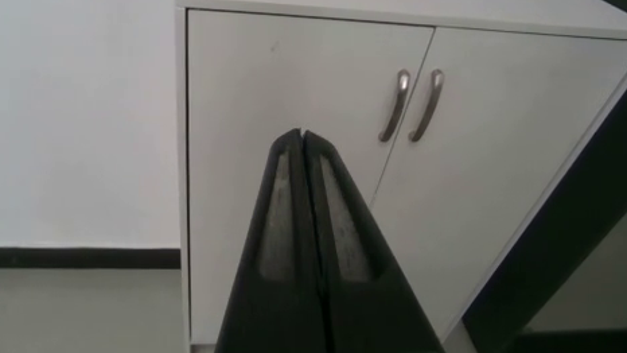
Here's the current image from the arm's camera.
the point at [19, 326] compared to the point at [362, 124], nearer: the point at [362, 124]
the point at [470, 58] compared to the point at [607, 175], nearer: the point at [470, 58]
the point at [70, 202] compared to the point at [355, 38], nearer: the point at [355, 38]
